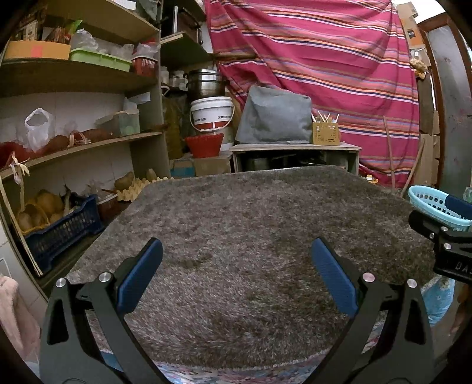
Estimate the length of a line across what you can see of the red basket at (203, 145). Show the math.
Actual span ≈ 18.9 cm
Edge pixels: (188, 147), (221, 144)
Span in pixels = sqrt((221 - 188)^2 + (147 - 144)^2) = 33 px
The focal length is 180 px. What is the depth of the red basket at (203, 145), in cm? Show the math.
Depth = focal length * actual span / span in pixels = 180 * 18.9 / 33 = 103.1 cm
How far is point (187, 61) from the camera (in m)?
1.14
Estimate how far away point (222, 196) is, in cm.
48.0
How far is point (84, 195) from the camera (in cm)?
55.3
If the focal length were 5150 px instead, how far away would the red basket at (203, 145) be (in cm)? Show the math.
Depth = focal length * actual span / span in pixels = 5150 * 18.9 / 33 = 2949.5 cm
